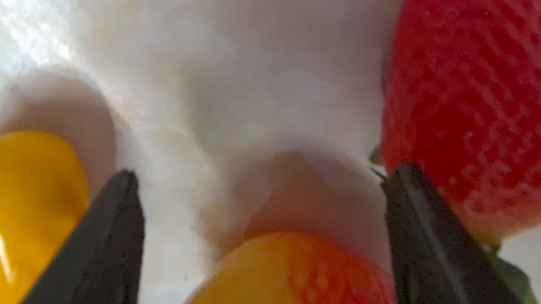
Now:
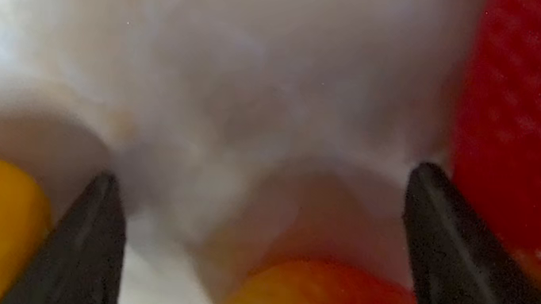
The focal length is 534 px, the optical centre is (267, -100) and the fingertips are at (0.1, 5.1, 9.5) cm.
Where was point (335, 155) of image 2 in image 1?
[299, 136]
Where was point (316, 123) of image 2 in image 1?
[282, 109]
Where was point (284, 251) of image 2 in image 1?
[267, 219]
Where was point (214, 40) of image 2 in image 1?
[197, 41]
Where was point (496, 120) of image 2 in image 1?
[408, 86]
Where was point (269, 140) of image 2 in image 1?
[246, 124]
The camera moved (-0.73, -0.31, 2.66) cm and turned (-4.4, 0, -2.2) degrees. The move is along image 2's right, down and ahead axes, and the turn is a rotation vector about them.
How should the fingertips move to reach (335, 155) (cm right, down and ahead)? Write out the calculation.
Same point in image 1: (299, 136)
Lens distortion: small
Without the rotation = (299, 136) rotated by (4.4, 0, 2.2) degrees = (290, 90)
Parallax in y = 90 - 155 = -65 px
Pixels from centre = 90 - (-100) = 190 px
Depth = (focal length * move down - pixels from centre * move ahead) / parallax = (534 * (-0.31) - 190 * 2.66) / (-65) = (-165.54 - 505.4) / (-65) = -670.94 / (-65) = 10.3 cm
Right of the camera ≈ 1.3 cm
Down from the camera ≈ 4.6 cm
From the fingertips = (right, down, depth) - fingertips = (1.3, 4.6, 10.3) - (0.1, 5.1, 9.5) = (1.2, -0.5, 0.8) cm
Would the fingertips close on that exact spot? maybe
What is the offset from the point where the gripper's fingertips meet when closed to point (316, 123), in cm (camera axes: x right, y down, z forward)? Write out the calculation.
Same point in image 1: (282, 109)
Lens distortion: small
Without the rotation = (282, 109) rotated by (4.4, 0, 2.2) degrees = (275, 63)
Parallax in y = 63 - 123 = -60 px
Pixels from centre = 63 - (-100) = 163 px
Depth = (focal length * move down - pixels from centre * move ahead) / parallax = (534 * (-0.31) - 163 * 2.66) / (-60) = (-165.54 - 433.58) / (-60) = -599.12 / (-60) = 10.0 cm
Right of the camera ≈ 0.9 cm
Down from the camera ≈ 3.9 cm
From the fingertips = (right, down, depth) - fingertips = (0.9, 3.9, 10.0) - (0.1, 5.1, 9.5) = (0.8, -1.2, 0.5) cm
Would the fingertips close on that exact spot? maybe
